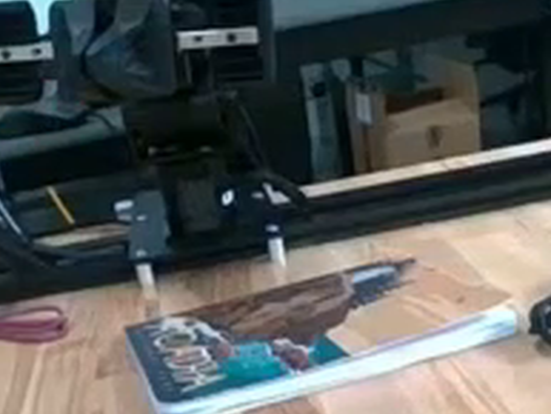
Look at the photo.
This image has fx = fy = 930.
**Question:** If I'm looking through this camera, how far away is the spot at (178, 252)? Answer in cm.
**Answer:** 71.9

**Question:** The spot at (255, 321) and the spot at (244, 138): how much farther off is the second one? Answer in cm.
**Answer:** 15.0

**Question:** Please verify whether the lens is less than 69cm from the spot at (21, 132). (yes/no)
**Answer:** No.

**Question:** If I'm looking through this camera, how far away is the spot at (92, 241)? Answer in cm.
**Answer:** 78.6

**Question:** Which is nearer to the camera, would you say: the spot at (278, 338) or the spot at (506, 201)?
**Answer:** spot at (278, 338)

